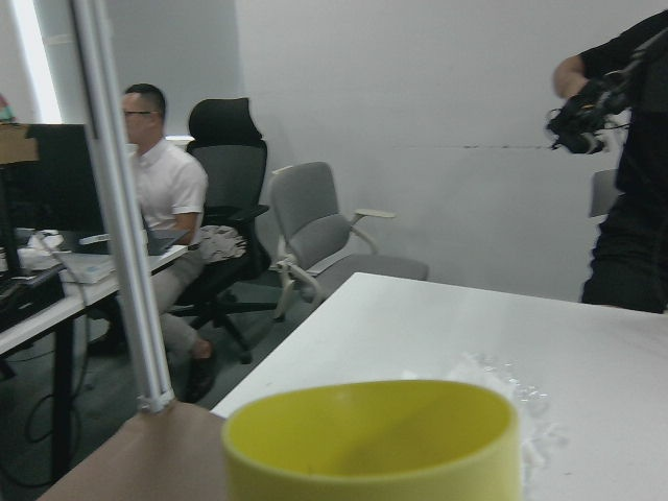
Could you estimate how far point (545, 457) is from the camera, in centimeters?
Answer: 68.0cm
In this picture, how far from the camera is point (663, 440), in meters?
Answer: 0.693m
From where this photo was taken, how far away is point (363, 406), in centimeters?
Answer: 14.5cm
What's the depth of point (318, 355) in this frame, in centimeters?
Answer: 93.3cm
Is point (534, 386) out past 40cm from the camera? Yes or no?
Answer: yes
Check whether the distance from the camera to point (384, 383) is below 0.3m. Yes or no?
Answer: yes
